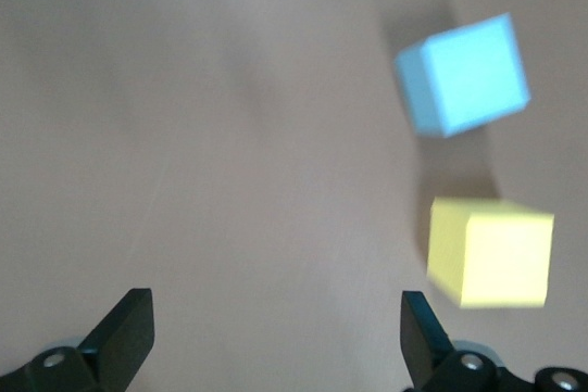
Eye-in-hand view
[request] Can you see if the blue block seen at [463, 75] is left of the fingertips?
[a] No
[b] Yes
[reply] a
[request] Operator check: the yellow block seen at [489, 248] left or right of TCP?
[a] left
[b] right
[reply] b
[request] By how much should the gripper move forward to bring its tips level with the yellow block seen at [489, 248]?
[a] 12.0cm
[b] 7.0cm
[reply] a
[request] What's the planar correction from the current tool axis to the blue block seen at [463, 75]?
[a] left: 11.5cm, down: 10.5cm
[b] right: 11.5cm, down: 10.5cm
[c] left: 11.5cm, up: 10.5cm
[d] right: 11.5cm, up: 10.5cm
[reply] d
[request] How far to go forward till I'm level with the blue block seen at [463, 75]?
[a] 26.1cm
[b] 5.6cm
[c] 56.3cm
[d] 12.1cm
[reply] d
